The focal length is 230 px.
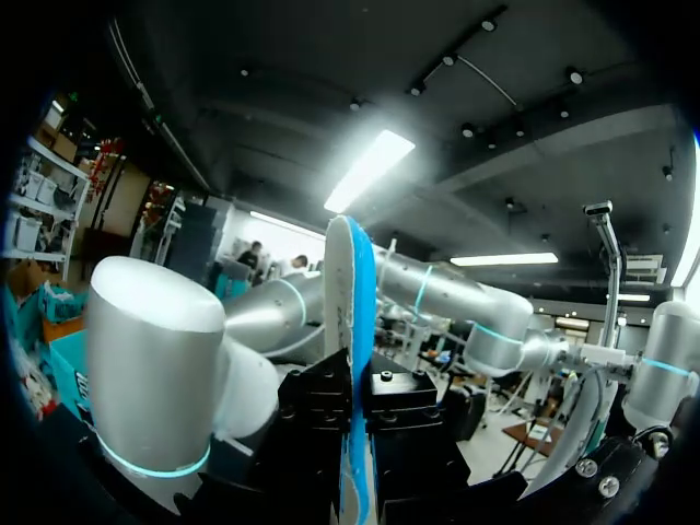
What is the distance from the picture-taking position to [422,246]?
15.794 feet

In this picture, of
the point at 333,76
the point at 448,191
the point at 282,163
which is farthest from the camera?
the point at 282,163

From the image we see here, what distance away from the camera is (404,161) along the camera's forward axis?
2560mm

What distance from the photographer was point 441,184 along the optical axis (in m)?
2.41

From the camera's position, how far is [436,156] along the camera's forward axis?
2.30 meters

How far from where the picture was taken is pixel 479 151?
1.82 m

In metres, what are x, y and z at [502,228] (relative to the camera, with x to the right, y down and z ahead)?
(2.173, -0.603, 2.907)

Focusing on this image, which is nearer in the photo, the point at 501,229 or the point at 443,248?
the point at 501,229

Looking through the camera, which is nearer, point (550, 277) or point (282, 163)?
point (282, 163)

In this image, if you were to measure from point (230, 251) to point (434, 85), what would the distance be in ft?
14.49

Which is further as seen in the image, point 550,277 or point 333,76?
point 550,277

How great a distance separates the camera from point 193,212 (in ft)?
5.13

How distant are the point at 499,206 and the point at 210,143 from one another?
4.61 metres

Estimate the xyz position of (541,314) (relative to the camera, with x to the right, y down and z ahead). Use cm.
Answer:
(433.3, 106.6, 403.7)

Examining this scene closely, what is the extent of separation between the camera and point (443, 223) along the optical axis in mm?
3576

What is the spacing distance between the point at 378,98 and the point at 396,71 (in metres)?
0.39

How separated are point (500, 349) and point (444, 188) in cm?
246.4

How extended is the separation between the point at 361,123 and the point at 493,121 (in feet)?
4.50

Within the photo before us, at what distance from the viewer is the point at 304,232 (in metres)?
4.75

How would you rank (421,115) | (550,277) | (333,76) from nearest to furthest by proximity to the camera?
(333,76) < (421,115) < (550,277)

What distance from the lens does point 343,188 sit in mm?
2511

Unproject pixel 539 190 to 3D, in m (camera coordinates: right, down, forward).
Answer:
(2.195, -0.930, 2.003)

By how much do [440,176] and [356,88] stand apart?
53.85 inches
